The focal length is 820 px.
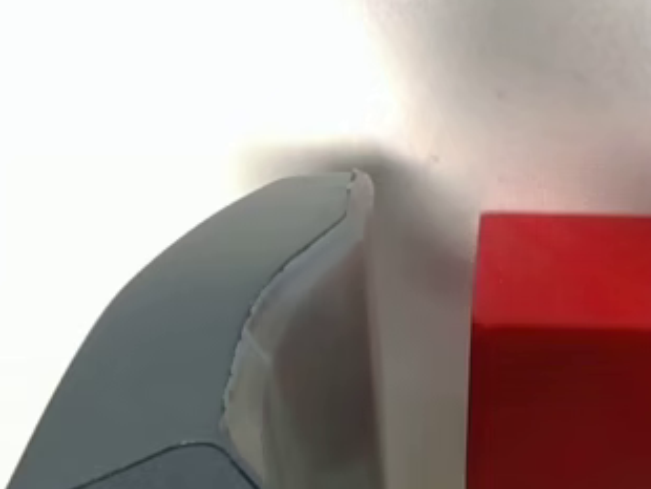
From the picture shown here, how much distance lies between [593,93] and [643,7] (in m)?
0.016

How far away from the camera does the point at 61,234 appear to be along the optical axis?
176 millimetres

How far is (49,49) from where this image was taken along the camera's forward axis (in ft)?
0.515

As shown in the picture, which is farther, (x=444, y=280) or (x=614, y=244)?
(x=444, y=280)

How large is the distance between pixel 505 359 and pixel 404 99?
0.169ft

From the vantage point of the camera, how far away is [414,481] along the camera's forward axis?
0.616 feet

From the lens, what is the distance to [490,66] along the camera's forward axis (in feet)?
0.465

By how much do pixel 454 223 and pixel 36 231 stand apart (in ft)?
0.291

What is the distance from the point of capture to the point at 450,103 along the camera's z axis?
146 millimetres

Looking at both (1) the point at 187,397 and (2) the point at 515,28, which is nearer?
(1) the point at 187,397

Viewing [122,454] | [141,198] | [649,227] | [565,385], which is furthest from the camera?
[141,198]

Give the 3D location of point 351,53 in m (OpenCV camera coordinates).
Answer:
(0.005, -0.034, 0.146)

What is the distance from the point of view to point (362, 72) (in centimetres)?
14.7

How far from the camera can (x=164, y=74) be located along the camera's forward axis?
15.5 centimetres

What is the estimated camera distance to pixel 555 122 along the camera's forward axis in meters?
0.144

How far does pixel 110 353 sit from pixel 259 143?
7.6 centimetres

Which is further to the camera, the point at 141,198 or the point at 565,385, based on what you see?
the point at 141,198

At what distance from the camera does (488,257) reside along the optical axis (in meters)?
0.139

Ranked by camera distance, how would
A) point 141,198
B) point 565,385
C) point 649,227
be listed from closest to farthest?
point 565,385 < point 649,227 < point 141,198

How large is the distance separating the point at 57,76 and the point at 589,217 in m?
0.104

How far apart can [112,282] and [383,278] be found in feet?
0.195

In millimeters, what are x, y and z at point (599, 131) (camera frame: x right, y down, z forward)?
(48, -20, 143)

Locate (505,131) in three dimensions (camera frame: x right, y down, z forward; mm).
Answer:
(32, -20, 146)
